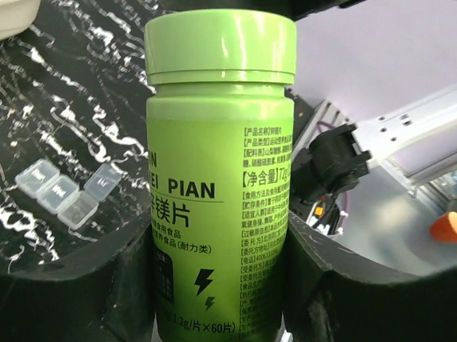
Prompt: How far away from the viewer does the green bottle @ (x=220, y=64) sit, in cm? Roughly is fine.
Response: 8 centimetres

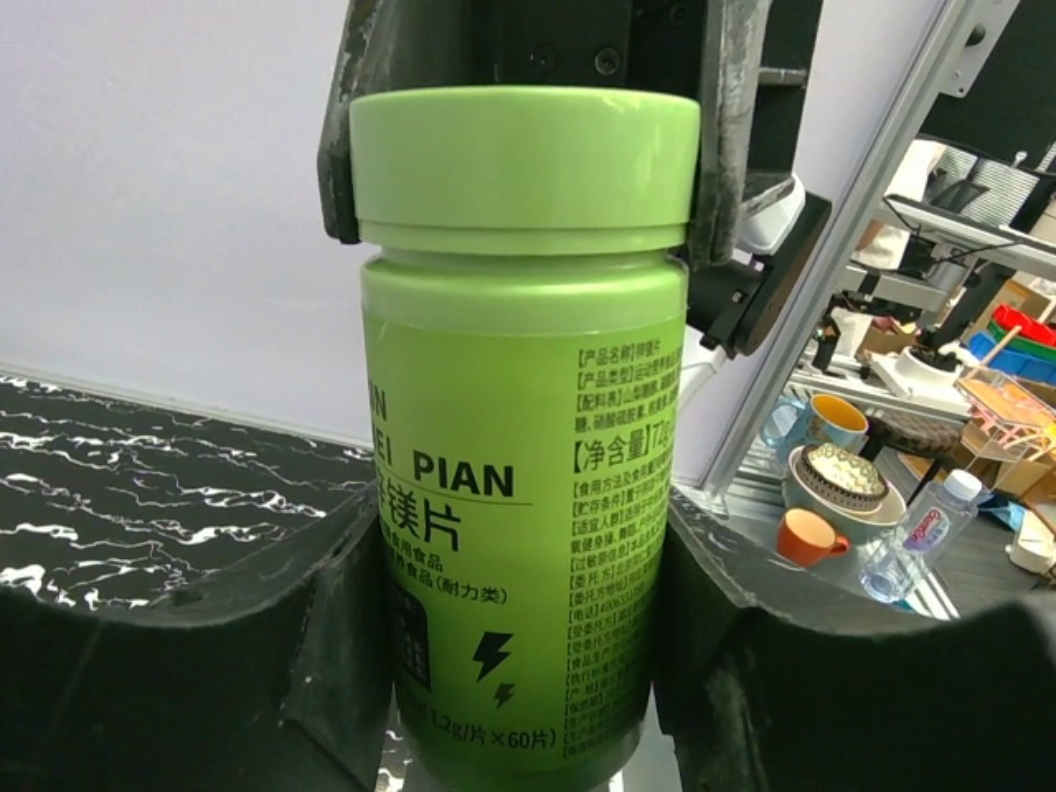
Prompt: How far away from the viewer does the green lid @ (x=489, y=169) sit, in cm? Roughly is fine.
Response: 7 centimetres

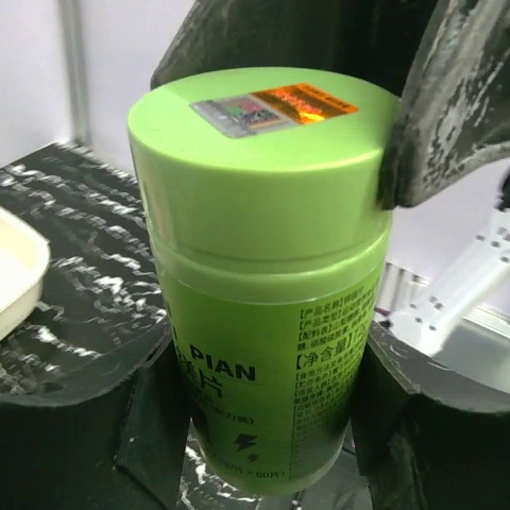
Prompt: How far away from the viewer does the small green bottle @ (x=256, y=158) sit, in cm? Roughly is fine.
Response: 6 centimetres

